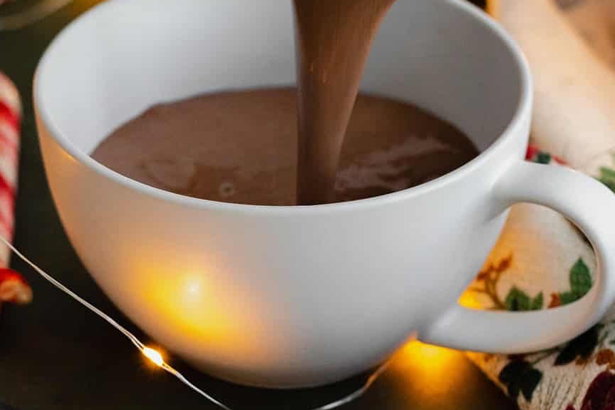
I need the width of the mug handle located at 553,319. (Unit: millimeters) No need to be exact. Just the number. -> 33
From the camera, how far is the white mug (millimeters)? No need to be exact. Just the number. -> 438
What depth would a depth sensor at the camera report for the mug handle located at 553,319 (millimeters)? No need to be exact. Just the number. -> 465
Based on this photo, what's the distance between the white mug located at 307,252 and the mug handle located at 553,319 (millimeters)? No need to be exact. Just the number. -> 66
